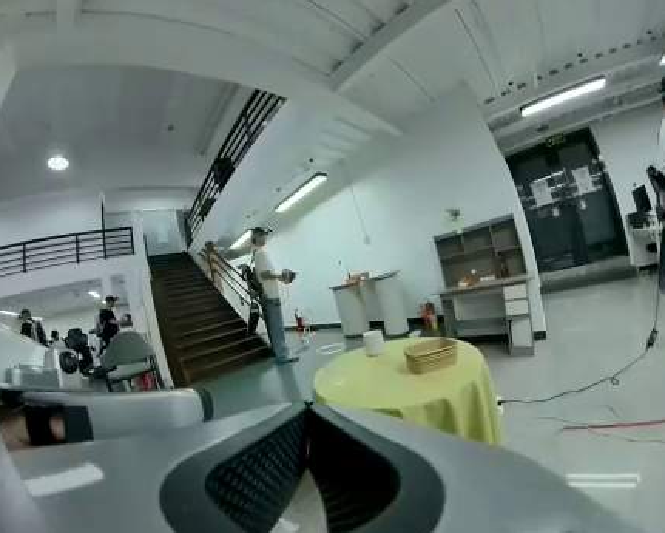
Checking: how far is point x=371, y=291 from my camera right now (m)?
roughly 3.15 m
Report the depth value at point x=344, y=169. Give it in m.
roughly 3.22 m
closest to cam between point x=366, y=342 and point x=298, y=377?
point x=366, y=342
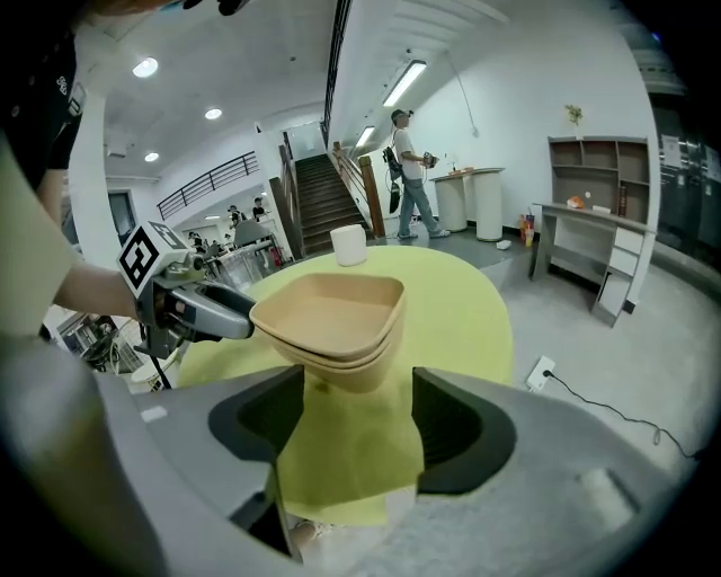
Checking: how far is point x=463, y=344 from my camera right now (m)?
roughly 0.15 m
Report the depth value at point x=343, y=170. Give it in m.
roughly 3.42 m
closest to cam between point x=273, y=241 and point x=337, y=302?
point x=337, y=302
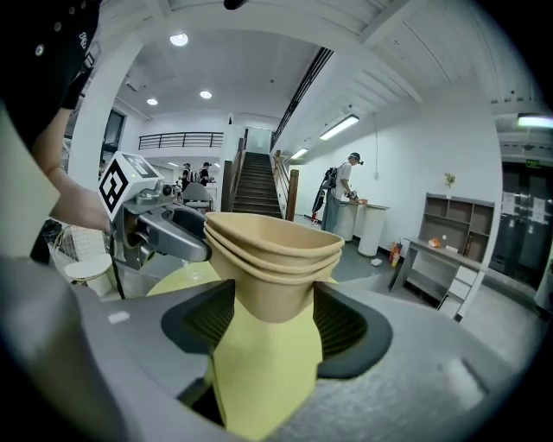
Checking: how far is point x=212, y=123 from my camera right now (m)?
roughly 4.70 m
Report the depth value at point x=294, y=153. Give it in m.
roughly 4.21 m
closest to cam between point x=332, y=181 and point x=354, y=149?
point x=332, y=181
